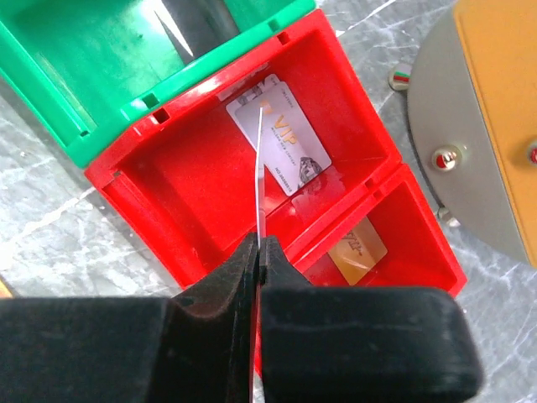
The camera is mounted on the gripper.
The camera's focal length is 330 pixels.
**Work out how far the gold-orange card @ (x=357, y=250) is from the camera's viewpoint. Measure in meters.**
0.313 meters

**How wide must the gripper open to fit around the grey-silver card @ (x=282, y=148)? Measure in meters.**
0.050 meters

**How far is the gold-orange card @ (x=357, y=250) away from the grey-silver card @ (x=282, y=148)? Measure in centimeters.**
12.1 centimeters

